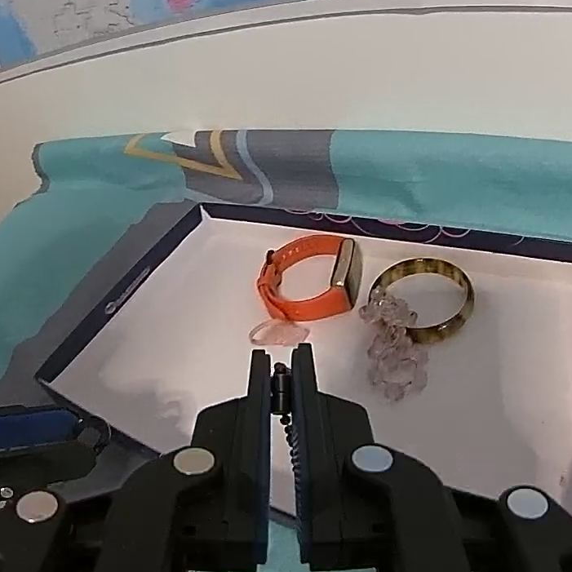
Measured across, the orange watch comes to 64 mm.
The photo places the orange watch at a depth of 285 mm.
